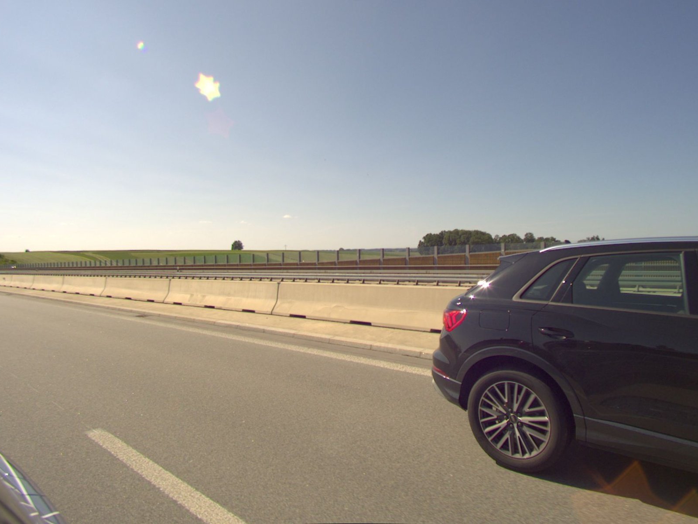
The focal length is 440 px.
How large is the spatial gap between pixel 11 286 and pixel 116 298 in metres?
19.6

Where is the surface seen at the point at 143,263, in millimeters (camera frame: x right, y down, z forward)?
(-24261, 229, 52015)

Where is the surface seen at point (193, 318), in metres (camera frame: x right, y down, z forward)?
(-4.17, 1.48, 11.77)

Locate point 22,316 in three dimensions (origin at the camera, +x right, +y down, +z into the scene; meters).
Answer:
(-10.42, 1.70, 14.18)

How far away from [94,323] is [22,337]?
2.35 meters

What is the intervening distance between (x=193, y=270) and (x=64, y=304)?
2502 cm

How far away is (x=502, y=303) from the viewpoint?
12.4ft

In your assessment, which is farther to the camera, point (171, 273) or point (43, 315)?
point (171, 273)

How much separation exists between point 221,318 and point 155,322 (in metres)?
2.12

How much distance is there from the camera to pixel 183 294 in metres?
14.5

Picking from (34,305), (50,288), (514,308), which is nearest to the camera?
(514,308)

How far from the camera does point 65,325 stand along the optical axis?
11.8 meters

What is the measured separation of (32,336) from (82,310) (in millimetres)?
6436

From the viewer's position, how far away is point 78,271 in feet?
220

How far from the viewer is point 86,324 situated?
39.0 ft

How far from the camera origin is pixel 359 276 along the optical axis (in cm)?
2682

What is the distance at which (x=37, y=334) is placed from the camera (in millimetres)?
10159

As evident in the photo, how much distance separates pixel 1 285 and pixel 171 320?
30.0m

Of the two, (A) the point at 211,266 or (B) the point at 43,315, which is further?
(A) the point at 211,266

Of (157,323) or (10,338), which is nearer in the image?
(10,338)

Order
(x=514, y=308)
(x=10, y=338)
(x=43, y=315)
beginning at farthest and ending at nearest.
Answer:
1. (x=43, y=315)
2. (x=10, y=338)
3. (x=514, y=308)

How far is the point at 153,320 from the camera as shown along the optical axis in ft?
40.6

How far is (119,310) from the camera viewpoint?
14.9m
